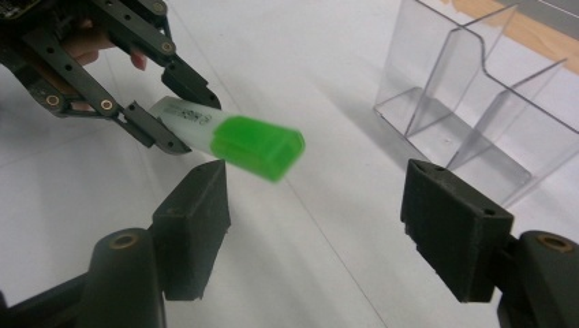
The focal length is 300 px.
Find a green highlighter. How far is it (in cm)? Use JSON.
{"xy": [262, 146], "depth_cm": 13.8}
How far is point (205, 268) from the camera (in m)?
0.077
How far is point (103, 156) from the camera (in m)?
0.243
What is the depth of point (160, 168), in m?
0.235
